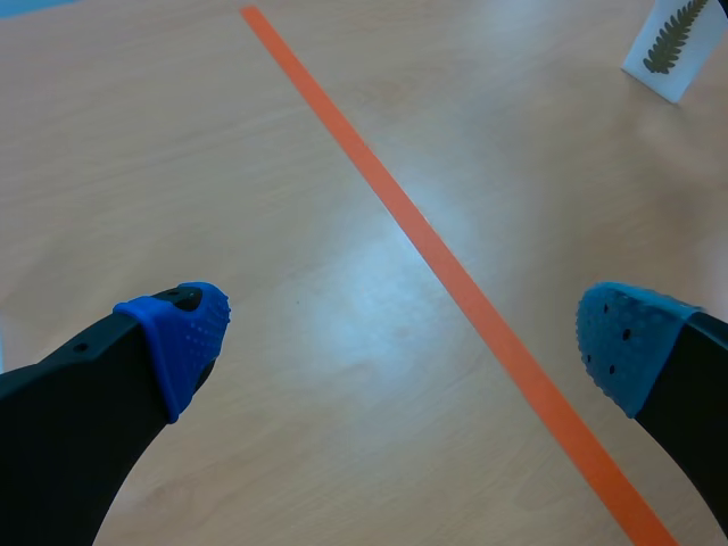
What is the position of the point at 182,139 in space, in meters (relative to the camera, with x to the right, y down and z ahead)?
(-0.147, -0.113, 0.354)

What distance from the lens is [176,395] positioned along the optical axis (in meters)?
0.09

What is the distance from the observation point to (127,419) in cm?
7.9

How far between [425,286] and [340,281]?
0.06 m

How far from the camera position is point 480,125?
362 mm

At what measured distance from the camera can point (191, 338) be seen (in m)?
0.09

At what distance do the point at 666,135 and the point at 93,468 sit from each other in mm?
430

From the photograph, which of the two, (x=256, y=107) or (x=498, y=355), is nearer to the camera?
(x=498, y=355)

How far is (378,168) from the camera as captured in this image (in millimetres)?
339

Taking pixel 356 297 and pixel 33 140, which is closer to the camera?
pixel 356 297

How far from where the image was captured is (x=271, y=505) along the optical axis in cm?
22.7

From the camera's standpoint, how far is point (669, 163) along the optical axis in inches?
13.50

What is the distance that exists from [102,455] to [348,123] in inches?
13.01

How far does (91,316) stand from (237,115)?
0.19 metres

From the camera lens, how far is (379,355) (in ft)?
0.88

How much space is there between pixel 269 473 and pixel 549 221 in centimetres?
24.5

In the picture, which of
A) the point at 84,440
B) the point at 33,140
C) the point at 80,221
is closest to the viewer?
the point at 84,440

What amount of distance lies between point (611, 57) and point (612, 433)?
344mm

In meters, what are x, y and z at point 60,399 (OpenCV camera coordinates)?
(-0.045, 0.017, 0.065)

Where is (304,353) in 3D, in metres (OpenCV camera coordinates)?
(-0.038, 0.043, 0.268)

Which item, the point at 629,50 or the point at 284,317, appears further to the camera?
the point at 629,50

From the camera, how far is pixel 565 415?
250 mm

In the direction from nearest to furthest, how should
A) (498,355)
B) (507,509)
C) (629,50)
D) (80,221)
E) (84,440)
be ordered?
1. (84,440)
2. (507,509)
3. (498,355)
4. (80,221)
5. (629,50)
